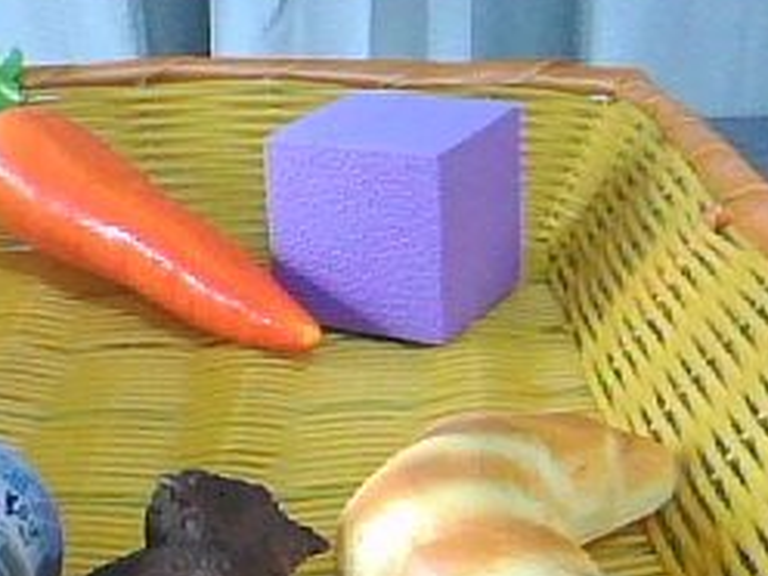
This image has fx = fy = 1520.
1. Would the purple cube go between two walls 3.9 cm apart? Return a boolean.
false
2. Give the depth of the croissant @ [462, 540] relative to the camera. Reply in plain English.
28.8 cm.
